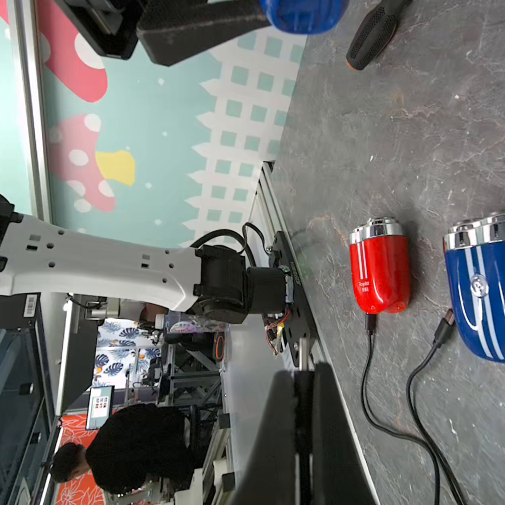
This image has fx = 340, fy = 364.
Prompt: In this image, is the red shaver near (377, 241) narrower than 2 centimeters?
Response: no

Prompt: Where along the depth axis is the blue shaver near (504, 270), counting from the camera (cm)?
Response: approx. 16.4 centimeters

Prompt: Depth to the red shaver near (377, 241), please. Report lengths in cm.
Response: approx. 26.6 centimeters

